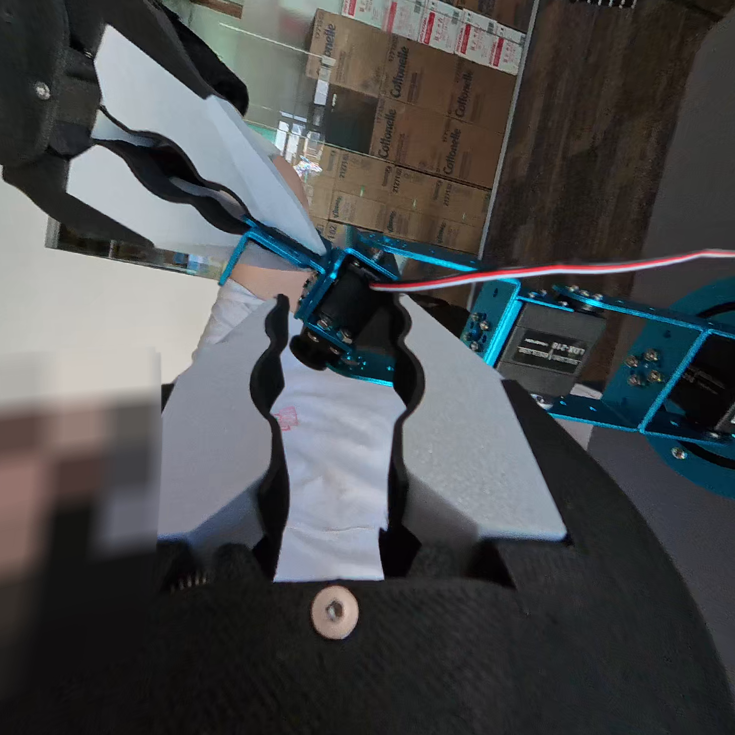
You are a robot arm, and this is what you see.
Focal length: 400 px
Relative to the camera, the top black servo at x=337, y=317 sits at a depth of 149 mm.
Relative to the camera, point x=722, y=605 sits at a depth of 292 mm.
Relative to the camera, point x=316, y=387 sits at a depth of 456 mm.
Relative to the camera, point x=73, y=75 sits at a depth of 129 mm.
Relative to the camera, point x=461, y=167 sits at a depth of 2455 mm.
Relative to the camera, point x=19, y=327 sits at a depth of 1922 mm.
